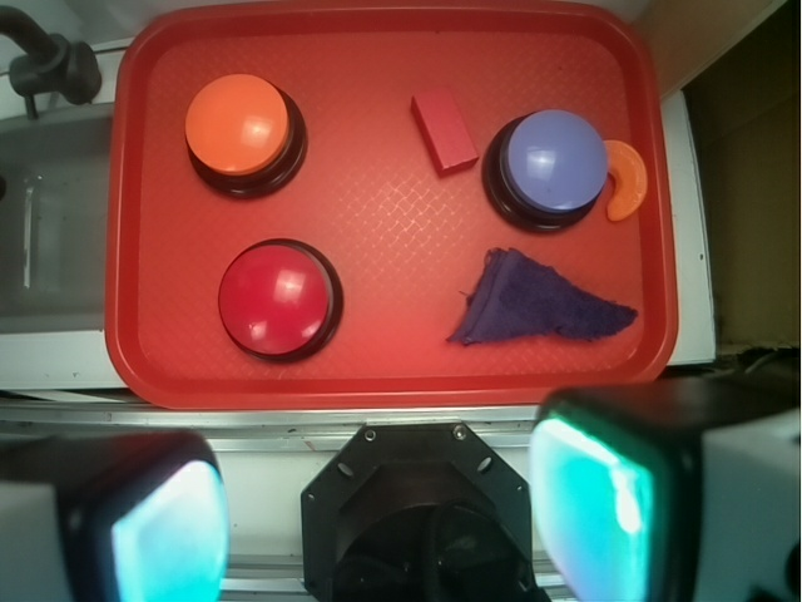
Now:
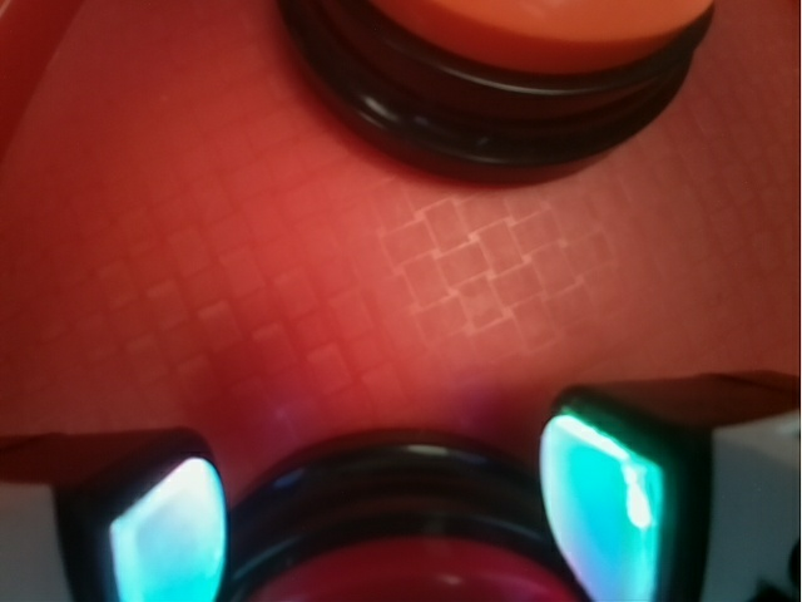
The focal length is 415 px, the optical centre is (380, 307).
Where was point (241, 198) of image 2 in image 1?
[210, 239]
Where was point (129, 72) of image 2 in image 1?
[169, 219]
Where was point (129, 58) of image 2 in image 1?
[167, 216]
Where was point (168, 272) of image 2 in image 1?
[199, 265]
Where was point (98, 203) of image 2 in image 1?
[174, 255]
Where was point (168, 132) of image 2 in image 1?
[185, 230]
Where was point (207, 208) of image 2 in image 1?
[203, 245]
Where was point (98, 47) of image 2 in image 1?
[157, 216]
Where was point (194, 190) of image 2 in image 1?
[198, 242]
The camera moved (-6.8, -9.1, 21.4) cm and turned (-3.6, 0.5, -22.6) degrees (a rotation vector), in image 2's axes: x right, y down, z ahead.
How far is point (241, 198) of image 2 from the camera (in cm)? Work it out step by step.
In image 1: (210, 239)
Lens distortion: small
Corrected for the turn = (210, 239) rotated by (3.6, -0.5, 22.6) degrees = (248, 150)
Parallax in y = 150 - 198 = -48 px
Pixels from centre = 150 - 307 = -157 px
Depth = (focal length × move down - pixels from centre × move ahead) / parallax = (415 × (-9.1) - (-157) × 21.4) / (-48) = (-3776.5 - (-3359.8)) / (-48) = -416.7 / (-48) = 8.7 cm
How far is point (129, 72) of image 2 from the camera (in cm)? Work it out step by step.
In image 1: (169, 219)
Lens distortion: too large to triangulate
Depth ≈ 7.8 cm
